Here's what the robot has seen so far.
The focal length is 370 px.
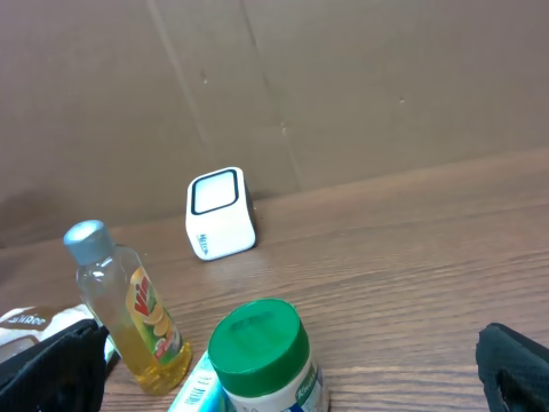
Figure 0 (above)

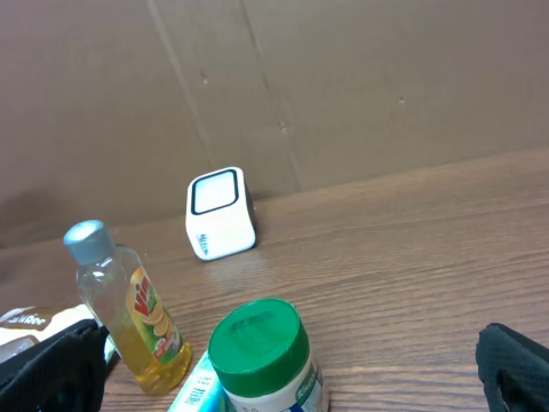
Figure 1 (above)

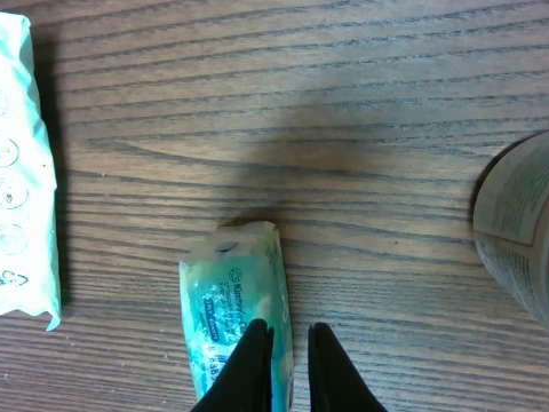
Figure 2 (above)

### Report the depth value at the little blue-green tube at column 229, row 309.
4 inches

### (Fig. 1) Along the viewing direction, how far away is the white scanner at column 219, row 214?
20 inches

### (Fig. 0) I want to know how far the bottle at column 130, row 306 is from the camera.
12 inches

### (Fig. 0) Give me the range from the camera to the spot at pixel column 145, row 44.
24 inches

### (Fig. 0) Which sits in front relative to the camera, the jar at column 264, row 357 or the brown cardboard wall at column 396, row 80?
The jar

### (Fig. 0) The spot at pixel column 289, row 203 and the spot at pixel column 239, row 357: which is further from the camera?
The spot at pixel column 289, row 203

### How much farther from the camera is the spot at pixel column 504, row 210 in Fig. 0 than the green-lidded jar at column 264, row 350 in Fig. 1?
7 inches

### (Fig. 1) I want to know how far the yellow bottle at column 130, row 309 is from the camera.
12 inches

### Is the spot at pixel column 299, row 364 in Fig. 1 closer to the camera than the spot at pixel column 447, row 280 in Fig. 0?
Yes

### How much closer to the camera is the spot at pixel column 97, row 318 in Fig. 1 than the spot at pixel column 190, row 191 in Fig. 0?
10 inches

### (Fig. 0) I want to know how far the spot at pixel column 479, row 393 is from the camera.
10 inches

